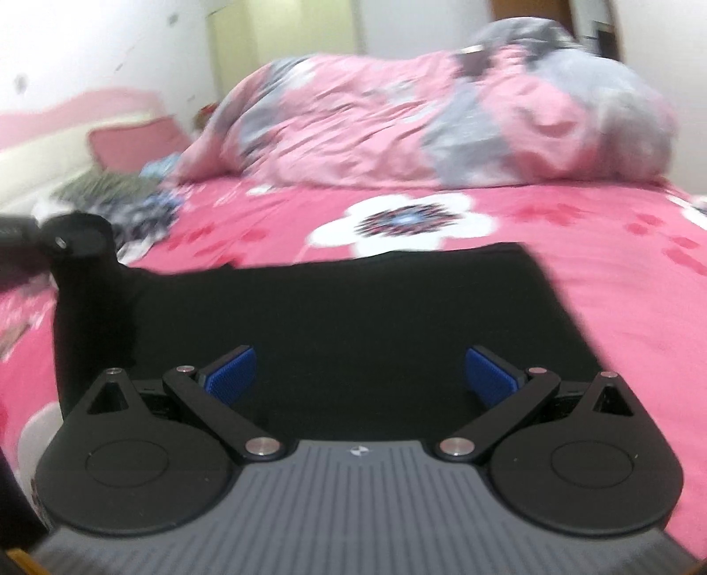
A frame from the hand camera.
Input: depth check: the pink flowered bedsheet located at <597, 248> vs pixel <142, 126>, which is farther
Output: Pixel <142, 126>
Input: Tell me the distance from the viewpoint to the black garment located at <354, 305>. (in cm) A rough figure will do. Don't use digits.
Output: Twenty-six centimetres
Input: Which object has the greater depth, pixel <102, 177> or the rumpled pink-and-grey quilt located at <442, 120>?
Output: Pixel <102, 177>
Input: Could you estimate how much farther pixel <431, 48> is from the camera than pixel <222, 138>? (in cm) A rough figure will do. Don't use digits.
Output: One hundred three centimetres
